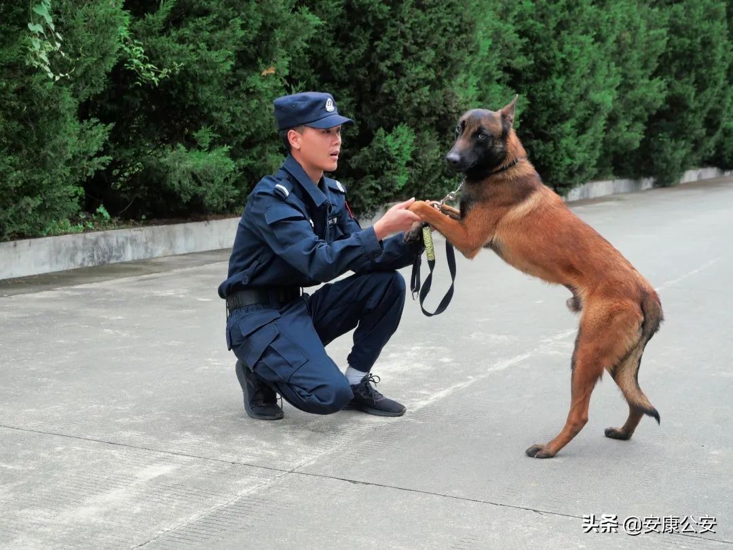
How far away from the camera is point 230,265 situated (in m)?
4.87

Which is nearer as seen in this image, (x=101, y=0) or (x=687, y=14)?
(x=101, y=0)

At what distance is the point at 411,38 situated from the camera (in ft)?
43.2

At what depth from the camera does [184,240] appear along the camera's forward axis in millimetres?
11094

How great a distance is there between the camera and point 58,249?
30.8 feet

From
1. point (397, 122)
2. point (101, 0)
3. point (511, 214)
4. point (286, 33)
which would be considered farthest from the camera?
point (397, 122)

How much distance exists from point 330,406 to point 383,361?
1.59 metres

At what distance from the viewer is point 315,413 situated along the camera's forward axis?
4.67 m

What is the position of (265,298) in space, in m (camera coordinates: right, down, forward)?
(-0.52, 0.12, 4.78)

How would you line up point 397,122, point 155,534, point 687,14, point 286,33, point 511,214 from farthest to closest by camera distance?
point 687,14 > point 397,122 > point 286,33 > point 511,214 > point 155,534

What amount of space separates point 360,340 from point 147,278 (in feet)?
15.4

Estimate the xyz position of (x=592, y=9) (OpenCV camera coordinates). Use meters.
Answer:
(4.41, -5.20, 18.12)

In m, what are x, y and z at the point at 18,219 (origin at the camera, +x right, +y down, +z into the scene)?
(-3.28, -0.52, 8.73)

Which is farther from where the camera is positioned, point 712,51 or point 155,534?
point 712,51

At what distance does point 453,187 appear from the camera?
15.0 meters

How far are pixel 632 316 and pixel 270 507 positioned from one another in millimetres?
1750

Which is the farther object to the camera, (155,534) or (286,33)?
(286,33)

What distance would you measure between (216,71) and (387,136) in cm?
335

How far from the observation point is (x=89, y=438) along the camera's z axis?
4.43 metres

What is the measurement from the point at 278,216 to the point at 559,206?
134 cm

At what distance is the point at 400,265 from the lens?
4785 millimetres

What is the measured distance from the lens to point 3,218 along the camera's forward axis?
8477 mm

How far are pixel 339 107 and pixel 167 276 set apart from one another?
16.5 feet
